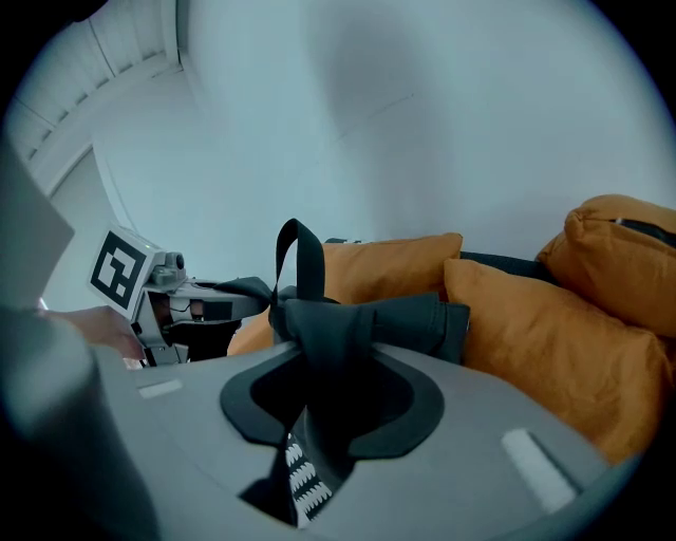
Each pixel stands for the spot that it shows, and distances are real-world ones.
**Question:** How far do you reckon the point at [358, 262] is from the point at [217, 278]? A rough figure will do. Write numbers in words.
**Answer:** one hundred thirty-eight centimetres

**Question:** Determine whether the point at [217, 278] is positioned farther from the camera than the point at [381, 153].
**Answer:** yes

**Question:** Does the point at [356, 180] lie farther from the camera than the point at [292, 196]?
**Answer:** no

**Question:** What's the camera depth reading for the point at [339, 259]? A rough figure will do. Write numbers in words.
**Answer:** thirty-eight centimetres

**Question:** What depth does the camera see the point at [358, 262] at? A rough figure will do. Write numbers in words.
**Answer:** thirty-two centimetres

